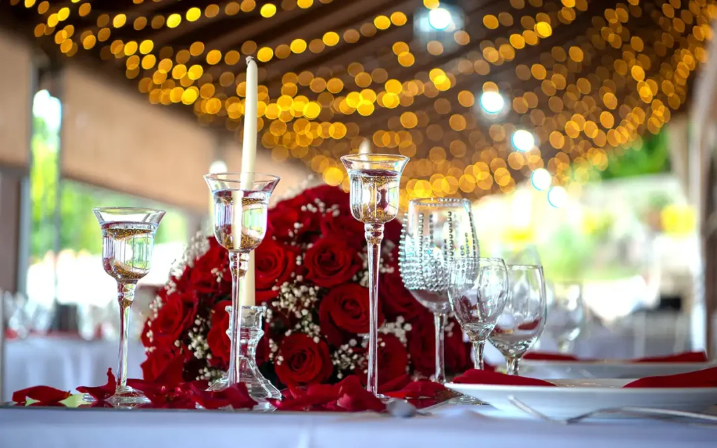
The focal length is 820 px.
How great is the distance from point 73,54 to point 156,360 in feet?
16.9

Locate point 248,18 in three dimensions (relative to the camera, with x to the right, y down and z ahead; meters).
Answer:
(-0.78, -1.46, 5.78)

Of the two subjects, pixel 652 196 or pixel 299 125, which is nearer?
pixel 299 125

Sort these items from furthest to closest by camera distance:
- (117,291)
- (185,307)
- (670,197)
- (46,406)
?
(670,197), (185,307), (117,291), (46,406)

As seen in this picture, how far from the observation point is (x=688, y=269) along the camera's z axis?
13961 millimetres

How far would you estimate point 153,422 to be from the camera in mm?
710

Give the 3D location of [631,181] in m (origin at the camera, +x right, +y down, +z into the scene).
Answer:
(5.85, -0.91, 17.50)

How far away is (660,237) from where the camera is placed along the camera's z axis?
1543 cm

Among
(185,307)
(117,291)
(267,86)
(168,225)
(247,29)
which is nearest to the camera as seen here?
(117,291)

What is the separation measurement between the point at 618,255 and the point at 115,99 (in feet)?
40.3

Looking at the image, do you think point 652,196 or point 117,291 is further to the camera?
point 652,196

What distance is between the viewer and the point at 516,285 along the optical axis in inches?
39.0

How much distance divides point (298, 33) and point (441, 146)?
199 inches

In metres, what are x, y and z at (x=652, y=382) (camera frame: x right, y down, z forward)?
(0.29, 0.16, 0.81)

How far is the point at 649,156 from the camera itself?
1797 cm

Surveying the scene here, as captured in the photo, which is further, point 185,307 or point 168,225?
point 168,225

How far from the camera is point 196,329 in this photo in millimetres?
1156

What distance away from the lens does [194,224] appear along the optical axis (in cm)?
871

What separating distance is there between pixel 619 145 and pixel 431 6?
513 cm

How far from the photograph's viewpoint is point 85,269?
8.02 metres

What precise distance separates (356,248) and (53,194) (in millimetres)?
5393

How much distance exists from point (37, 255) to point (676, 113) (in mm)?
6520

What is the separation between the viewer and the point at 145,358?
2.59 m
